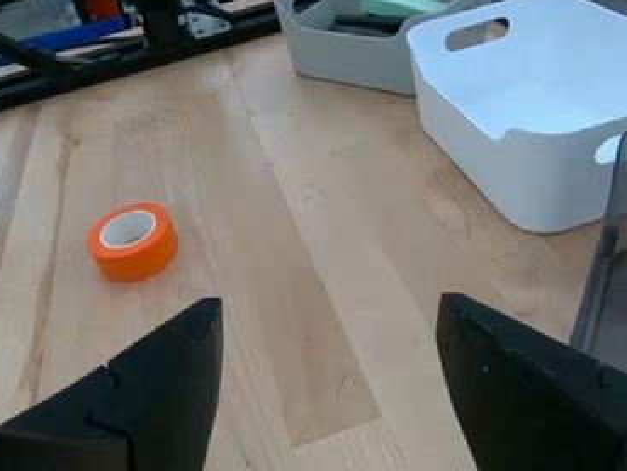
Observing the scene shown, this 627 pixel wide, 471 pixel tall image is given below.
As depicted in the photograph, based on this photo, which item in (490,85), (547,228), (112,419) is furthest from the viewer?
(490,85)

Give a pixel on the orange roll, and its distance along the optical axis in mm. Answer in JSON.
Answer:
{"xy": [133, 242], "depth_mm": 376}

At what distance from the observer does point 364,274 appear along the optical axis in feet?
1.176

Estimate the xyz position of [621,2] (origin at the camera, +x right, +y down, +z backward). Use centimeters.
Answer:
(146.8, -111.8, -269.0)

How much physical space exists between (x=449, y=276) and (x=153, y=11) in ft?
1.691

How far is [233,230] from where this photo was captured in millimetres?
413

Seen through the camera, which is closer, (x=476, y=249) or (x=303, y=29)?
(x=476, y=249)

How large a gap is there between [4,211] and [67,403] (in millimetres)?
494

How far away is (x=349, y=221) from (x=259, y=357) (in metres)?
0.128

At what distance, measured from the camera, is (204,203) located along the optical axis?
444 mm

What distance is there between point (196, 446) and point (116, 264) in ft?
1.033

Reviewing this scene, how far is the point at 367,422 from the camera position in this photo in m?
0.281

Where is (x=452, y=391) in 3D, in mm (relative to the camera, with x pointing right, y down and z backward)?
(25, 28, -100)

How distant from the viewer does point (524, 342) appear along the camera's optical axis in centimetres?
8.4

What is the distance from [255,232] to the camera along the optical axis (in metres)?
0.408

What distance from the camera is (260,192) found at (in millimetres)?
444

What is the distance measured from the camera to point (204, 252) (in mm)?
398

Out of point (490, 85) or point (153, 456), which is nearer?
point (153, 456)
